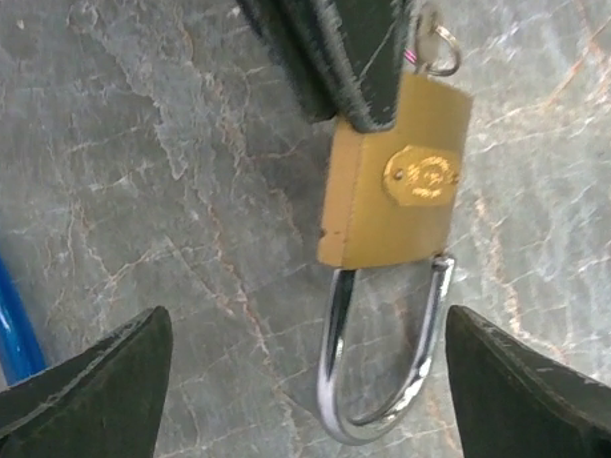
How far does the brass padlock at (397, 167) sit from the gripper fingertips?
4.6 cm
